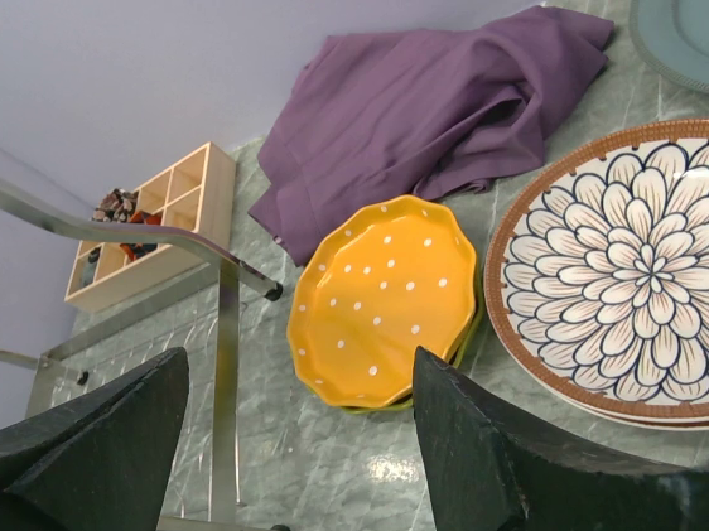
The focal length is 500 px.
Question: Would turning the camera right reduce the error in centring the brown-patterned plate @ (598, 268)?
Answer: Yes.

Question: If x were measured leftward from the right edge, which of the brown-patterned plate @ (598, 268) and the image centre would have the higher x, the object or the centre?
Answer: The centre.

